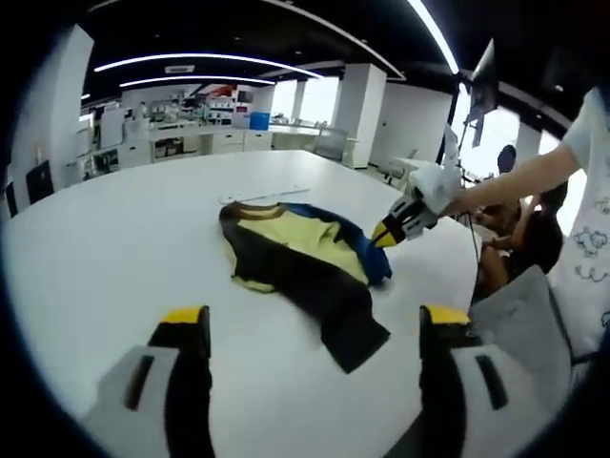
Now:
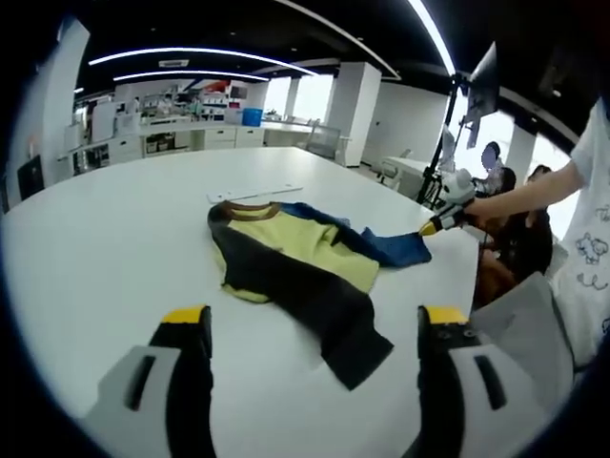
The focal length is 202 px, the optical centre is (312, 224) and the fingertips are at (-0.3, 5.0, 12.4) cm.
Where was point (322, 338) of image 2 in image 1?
[322, 324]
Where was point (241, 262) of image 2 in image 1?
[250, 256]
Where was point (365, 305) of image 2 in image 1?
[363, 295]
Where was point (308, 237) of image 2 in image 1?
[312, 233]
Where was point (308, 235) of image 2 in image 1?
[312, 232]
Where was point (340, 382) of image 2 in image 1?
[338, 365]
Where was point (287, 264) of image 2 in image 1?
[292, 257]
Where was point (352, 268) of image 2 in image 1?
[352, 261]
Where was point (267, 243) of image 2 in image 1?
[274, 239]
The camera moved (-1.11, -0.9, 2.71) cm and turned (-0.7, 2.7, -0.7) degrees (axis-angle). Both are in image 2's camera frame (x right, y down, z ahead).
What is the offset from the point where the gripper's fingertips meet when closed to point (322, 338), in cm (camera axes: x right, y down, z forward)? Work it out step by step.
Same point in image 1: (322, 324)
Lens distortion: too large to triangulate
Depth by eye: about 21.4 cm
Right of the camera: about 1.2 cm
Down from the camera: about 13.7 cm
Offset = (right, down, depth) - fingertips = (1.2, 13.7, 21.4) - (-0.3, 5.0, 12.4) = (1.5, 8.7, 9.0) cm
Between the fingers? no
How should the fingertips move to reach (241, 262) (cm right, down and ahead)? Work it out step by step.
Same point in image 1: (250, 256)
Lens distortion: small
Corrected for the turn = (250, 256) rotated by (0.7, -2.7, 0.7) degrees = (239, 253)
Disparity in y = 253 - 262 = -9 px, too small to triangulate
Depth by eye: about 27.1 cm
Right of the camera: about -10.2 cm
Down from the camera: about 5.5 cm
Offset = (right, down, depth) - fingertips = (-10.2, 5.5, 27.1) - (-0.3, 5.0, 12.4) = (-9.9, 0.5, 14.7) cm
Between the fingers? no
